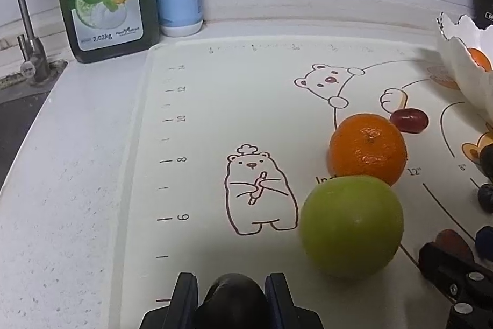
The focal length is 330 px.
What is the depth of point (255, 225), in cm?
18.0
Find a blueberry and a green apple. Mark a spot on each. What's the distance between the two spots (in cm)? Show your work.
Blueberry: at (490, 198), depth ≈ 17.3 cm
Green apple: at (352, 222), depth ≈ 12.7 cm
Difference in the image plane ≈ 12.6 cm
Depth difference = 17.3 - 12.7 = 4.6 cm
Distance = √(difference in the image plane² + depth difference²) = √(12.6² + 4.6²) = 13.4 cm
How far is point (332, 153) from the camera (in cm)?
18.5
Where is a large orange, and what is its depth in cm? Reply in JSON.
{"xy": [367, 145], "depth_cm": 17.2}
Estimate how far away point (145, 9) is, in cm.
32.9
